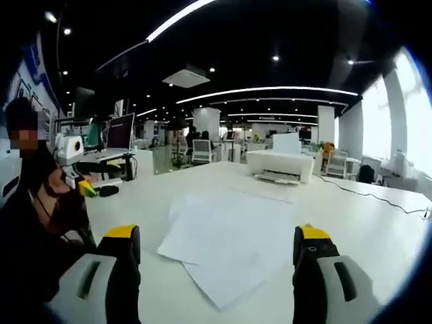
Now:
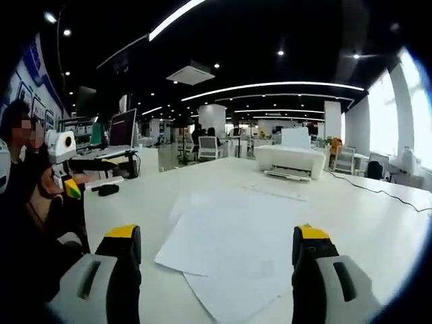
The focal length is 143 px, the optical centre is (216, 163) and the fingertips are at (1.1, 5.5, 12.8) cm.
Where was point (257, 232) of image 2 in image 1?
[247, 230]
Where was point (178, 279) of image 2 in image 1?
[178, 268]
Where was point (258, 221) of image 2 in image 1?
[248, 220]
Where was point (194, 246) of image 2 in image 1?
[190, 241]
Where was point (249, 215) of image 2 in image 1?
[240, 215]
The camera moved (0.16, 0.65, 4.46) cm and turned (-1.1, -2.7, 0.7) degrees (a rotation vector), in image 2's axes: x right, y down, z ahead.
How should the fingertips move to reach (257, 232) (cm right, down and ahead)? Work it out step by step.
In image 1: (247, 230)
Lens distortion: too large to triangulate
Estimated depth ≈ 29.4 cm
Right of the camera ≈ 9.6 cm
Down from the camera ≈ 16.0 cm
Offset = (right, down, depth) - fingertips = (9.6, 16.0, 29.4) - (1.1, 5.5, 12.8) = (8.5, 10.5, 16.6) cm
Between the fingers? no
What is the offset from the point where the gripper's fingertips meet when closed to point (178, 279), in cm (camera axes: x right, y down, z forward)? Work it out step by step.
In image 1: (178, 268)
Lens distortion: too large to triangulate
Estimated depth ≈ 16.7 cm
Right of the camera ≈ -6.1 cm
Down from the camera ≈ 18.7 cm
Offset = (right, down, depth) - fingertips = (-6.1, 18.7, 16.7) - (1.1, 5.5, 12.8) = (-7.2, 13.2, 3.9) cm
Between the fingers? no
